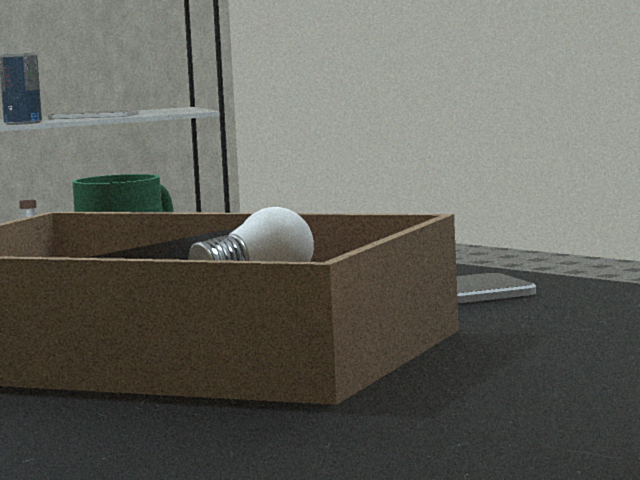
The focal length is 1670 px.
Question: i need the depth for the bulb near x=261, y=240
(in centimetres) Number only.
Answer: 97.3

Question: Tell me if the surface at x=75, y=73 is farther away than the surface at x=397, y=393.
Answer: Yes.

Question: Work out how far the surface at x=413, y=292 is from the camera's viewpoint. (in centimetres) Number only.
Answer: 98.7

